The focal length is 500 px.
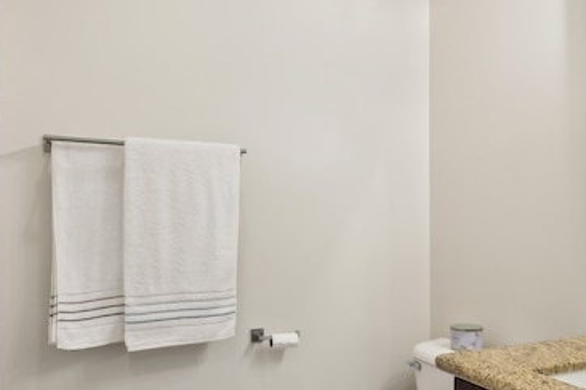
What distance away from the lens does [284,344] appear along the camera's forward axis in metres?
1.80

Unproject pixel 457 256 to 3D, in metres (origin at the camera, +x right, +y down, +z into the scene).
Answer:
(0.67, 0.25, 1.98)

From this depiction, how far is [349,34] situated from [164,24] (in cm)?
73

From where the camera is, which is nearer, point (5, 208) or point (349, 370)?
point (5, 208)

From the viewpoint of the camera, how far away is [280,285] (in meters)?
1.90

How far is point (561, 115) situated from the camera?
1547 mm

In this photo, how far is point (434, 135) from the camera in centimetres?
215

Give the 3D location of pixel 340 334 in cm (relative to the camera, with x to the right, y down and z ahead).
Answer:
(19, 57, 197)

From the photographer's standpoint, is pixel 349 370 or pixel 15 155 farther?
pixel 349 370

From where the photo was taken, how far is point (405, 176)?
2.13m

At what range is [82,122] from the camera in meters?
1.69

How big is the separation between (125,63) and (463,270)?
1454 millimetres

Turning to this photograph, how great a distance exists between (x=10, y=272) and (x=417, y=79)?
170cm

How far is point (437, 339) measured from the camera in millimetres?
1958

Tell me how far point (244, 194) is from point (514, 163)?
0.97 metres

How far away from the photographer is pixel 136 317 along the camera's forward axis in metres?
1.59

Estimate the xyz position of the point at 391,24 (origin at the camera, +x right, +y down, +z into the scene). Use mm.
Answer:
(423, -718, 2161)

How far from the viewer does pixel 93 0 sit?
1.73 m

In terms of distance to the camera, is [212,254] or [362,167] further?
[362,167]

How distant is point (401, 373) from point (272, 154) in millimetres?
1076

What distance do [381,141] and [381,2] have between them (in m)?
0.59
